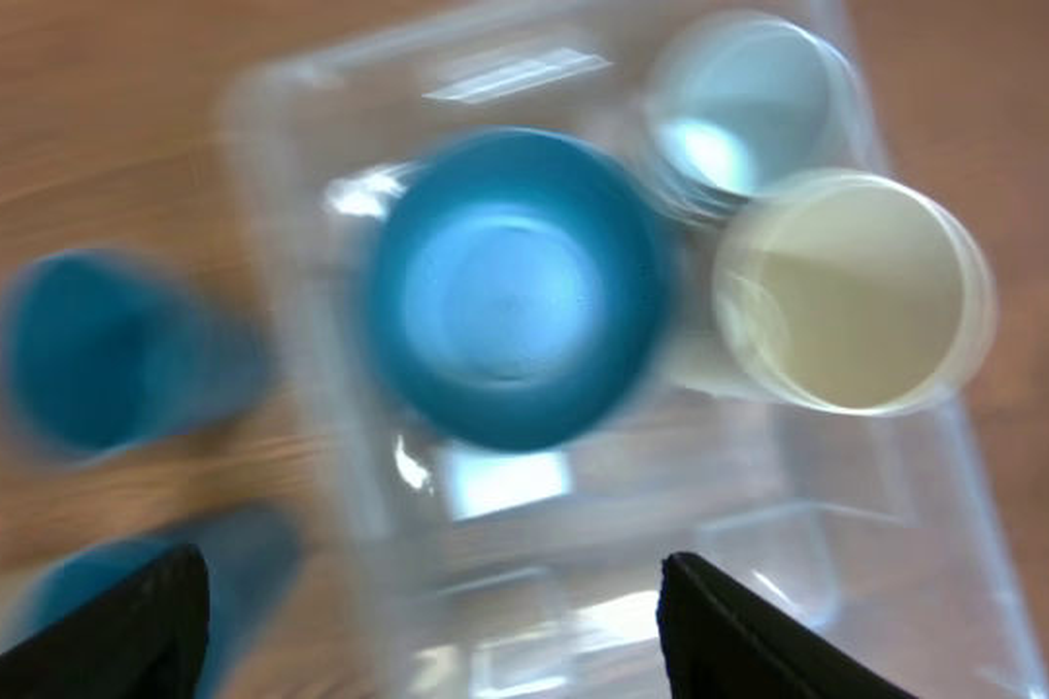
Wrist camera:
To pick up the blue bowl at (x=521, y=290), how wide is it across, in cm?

~16.1 cm

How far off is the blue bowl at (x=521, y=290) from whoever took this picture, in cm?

~38.4 cm

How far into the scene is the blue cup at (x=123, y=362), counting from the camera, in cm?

~35.5 cm

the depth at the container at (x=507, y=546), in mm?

~410 mm

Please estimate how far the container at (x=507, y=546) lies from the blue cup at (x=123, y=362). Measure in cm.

~26.0 cm

